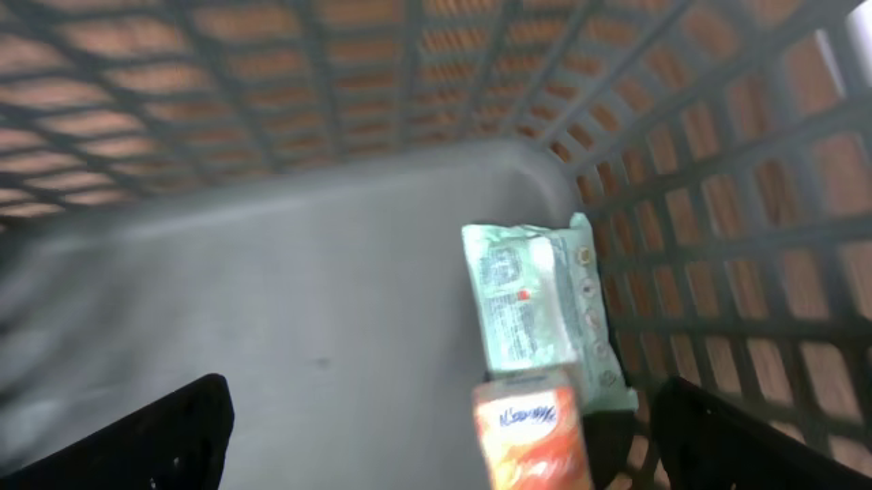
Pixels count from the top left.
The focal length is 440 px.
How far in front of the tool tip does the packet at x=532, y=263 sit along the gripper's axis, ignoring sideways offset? About 15.6 cm
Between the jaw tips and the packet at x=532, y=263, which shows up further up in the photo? The packet at x=532, y=263
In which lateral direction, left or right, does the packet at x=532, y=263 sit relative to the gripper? Right
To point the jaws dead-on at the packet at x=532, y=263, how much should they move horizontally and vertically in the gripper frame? Right 5.4 cm and down 5.0 cm
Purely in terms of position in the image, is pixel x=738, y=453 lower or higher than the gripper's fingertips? Lower
